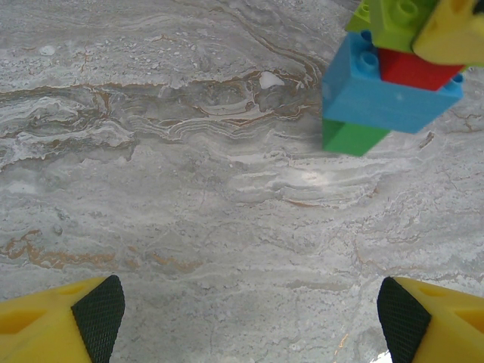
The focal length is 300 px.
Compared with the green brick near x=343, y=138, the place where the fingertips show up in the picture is lower.
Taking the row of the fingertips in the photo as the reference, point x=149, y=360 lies below it.
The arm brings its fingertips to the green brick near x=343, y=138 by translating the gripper 6.5cm right, 1.0cm up and 13.2cm forward.
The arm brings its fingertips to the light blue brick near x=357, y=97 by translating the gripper 5.9cm right, 4.3cm up and 9.8cm forward.
